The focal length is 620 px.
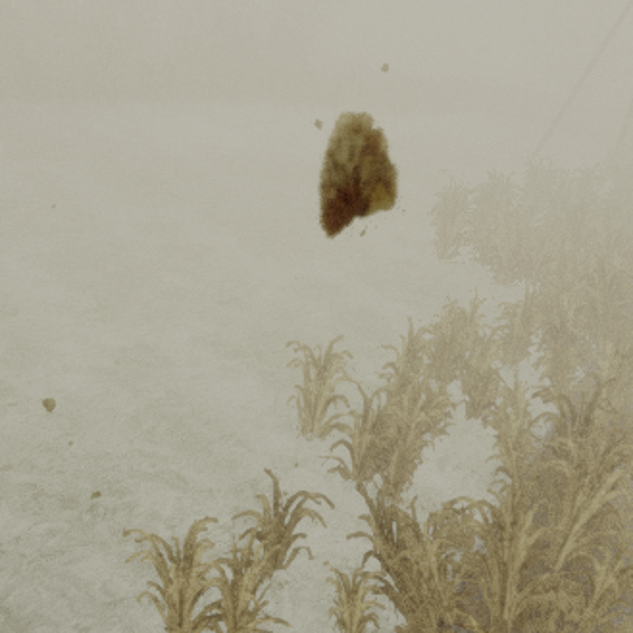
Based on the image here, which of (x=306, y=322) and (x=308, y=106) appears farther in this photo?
(x=308, y=106)

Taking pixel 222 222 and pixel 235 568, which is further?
pixel 222 222

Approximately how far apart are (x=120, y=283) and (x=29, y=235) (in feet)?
11.0

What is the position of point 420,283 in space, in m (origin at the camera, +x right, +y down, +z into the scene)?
(2.70, -0.72, 16.16)

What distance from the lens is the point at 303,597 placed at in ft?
22.3

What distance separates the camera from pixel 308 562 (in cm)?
729

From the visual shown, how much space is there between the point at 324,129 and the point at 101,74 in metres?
10.5

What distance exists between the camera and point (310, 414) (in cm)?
898

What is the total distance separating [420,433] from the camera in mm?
8324

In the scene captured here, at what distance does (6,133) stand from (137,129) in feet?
16.8

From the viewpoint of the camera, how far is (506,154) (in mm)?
33396

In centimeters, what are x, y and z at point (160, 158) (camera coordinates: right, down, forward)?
(-556, -542, 2350)

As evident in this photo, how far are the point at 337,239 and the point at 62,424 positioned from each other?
35.7ft

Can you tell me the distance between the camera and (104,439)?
29.7ft

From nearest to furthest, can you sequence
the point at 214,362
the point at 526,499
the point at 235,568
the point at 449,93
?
the point at 235,568 → the point at 526,499 → the point at 214,362 → the point at 449,93

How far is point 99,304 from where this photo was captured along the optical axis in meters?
13.0

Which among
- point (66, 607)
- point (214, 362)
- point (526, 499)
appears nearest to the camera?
point (66, 607)

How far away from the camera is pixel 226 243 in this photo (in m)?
17.0

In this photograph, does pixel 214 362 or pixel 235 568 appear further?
pixel 214 362

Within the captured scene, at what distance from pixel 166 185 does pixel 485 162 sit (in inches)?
660

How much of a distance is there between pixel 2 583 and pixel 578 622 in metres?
6.35
